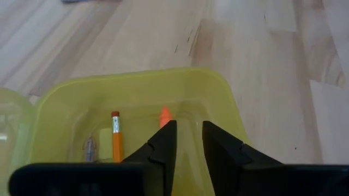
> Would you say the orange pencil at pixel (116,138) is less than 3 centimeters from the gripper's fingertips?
no
